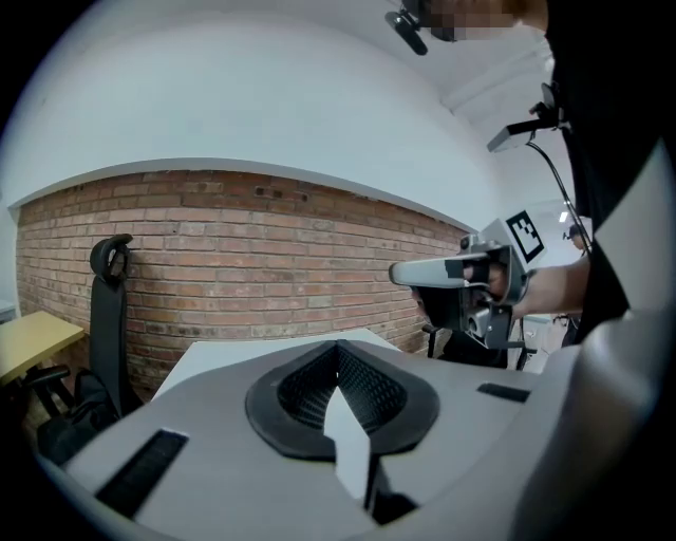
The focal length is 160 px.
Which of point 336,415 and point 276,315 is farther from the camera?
point 276,315

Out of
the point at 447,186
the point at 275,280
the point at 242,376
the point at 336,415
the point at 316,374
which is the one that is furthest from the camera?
the point at 447,186

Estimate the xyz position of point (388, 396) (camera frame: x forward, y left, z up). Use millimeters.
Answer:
(63, -24, -62)

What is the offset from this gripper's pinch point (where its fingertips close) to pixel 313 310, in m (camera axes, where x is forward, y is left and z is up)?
(0.584, 0.119, -0.132)

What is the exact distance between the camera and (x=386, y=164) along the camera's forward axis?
68.8 cm

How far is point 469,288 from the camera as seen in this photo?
153 millimetres

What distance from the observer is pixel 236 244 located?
55.7 centimetres

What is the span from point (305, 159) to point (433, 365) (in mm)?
667

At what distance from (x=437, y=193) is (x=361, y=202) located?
21.78 inches

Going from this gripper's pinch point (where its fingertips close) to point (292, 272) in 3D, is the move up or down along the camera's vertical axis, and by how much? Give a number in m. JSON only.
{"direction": "up", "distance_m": 0.039}

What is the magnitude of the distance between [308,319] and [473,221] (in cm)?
157.3

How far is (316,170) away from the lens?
54.1cm

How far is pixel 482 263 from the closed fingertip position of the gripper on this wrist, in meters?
0.152

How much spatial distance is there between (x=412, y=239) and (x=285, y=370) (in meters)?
1.048

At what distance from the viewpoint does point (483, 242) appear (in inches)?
5.81

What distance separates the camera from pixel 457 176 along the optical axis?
1.039 m

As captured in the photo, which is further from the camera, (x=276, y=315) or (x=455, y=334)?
(x=455, y=334)

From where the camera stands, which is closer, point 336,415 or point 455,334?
point 336,415

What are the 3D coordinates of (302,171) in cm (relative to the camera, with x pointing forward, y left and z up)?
(53.6, 13.2, 36.3)

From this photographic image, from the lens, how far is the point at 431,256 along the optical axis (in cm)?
105.5

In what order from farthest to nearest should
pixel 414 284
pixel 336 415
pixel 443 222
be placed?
pixel 443 222 → pixel 336 415 → pixel 414 284

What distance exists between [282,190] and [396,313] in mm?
892

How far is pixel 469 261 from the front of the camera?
5.19 inches

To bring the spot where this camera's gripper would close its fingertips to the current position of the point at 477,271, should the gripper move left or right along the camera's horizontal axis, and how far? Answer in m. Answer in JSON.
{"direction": "right", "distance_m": 0.135}

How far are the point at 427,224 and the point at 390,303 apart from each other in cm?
63.0

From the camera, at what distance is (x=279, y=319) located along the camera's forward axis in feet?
2.078

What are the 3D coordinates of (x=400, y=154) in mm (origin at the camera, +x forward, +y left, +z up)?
(737, -345, 628)
